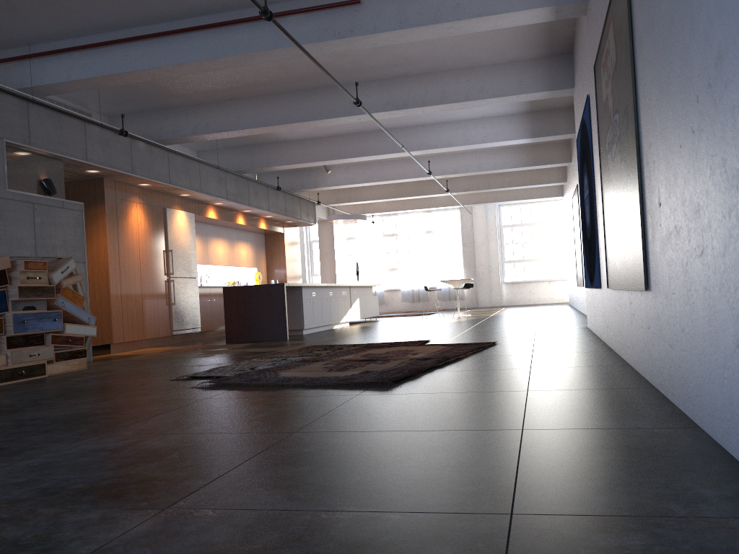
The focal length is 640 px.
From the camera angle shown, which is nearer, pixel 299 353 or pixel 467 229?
pixel 299 353

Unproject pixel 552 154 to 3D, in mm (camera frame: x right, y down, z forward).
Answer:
(3630, -3196, 14907)

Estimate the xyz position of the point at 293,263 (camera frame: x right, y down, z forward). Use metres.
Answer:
(-2.78, -0.73, 17.17)

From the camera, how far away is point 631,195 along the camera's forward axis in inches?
166

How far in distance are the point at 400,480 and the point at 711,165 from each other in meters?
1.60

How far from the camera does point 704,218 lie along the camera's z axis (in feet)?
8.10

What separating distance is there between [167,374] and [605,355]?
13.7 ft

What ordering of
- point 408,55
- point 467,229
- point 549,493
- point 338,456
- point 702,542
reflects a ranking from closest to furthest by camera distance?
point 702,542 < point 549,493 < point 338,456 < point 408,55 < point 467,229

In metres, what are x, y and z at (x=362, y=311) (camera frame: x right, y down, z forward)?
(-0.84, 0.50, 15.84)

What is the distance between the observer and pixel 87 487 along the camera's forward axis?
7.79 feet

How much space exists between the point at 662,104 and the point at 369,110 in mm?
7205

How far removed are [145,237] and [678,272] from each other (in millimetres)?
9610

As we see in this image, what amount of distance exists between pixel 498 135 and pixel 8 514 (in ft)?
37.2

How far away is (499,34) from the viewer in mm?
8377

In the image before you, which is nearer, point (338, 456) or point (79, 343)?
point (338, 456)

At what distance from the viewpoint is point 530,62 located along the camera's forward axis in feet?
30.6

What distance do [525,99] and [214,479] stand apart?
8.51m

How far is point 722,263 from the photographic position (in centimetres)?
227

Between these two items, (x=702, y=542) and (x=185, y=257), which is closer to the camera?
(x=702, y=542)

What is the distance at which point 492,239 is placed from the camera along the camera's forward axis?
23645 millimetres

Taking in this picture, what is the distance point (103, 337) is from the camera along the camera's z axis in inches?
388

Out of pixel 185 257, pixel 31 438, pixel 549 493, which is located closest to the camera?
pixel 549 493

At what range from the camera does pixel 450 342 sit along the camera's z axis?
8.16 meters
